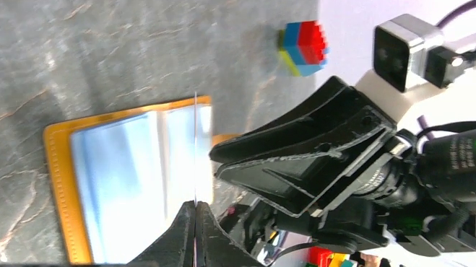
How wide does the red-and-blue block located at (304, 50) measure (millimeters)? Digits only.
62
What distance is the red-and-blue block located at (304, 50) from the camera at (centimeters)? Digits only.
40.9
